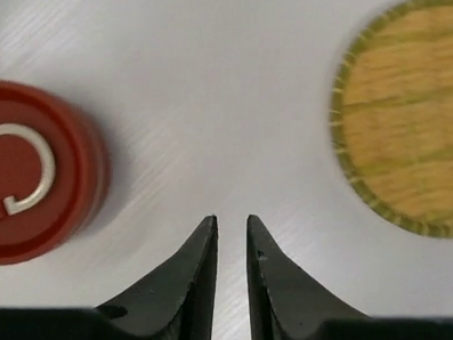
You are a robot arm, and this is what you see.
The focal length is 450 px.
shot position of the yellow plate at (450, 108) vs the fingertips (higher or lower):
higher
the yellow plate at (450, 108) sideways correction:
right by 6.4 in
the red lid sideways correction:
left by 5.5 in
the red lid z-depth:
10.8 in
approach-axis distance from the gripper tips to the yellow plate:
6.5 in
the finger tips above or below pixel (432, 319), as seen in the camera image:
above
